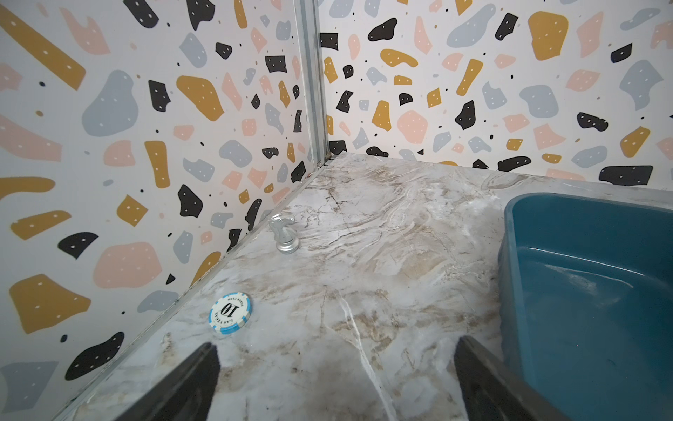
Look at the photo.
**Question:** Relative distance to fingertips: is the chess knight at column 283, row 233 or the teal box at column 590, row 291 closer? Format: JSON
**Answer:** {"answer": "chess knight"}

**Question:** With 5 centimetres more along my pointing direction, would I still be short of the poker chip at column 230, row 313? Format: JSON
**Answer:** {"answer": true}

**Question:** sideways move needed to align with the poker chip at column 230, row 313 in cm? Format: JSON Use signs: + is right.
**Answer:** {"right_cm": -9.9}

